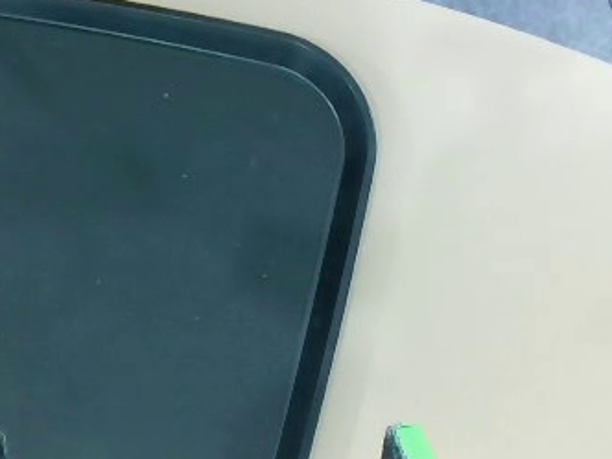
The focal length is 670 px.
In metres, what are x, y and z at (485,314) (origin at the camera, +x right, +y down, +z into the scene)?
(0.093, 0.043, 0.334)

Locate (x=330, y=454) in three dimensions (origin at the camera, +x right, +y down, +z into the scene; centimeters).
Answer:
(1.4, 11.0, 31.5)

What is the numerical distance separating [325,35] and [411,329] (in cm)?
16.0

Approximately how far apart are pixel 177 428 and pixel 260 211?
0.370ft

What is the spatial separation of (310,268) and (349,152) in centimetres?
6.2

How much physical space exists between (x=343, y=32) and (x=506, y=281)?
157 mm

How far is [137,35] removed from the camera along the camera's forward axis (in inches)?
13.17

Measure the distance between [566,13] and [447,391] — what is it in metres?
1.301

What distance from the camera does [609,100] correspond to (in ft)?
1.196

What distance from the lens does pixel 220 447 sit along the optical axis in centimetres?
30.4

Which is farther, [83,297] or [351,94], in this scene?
[351,94]

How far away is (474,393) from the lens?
32.6 cm

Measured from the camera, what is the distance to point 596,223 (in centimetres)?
35.0

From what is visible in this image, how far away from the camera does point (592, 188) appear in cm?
35.3

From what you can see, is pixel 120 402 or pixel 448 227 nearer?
pixel 120 402

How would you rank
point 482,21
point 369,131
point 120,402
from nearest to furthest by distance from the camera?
point 120,402 < point 369,131 < point 482,21

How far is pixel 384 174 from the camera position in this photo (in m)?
0.341

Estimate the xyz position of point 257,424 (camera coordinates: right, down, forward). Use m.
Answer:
(-0.022, 0.093, 0.308)

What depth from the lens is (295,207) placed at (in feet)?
1.077

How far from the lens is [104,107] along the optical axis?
32.7 centimetres

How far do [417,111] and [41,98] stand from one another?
0.198 meters

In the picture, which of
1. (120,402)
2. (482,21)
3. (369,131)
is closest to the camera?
(120,402)
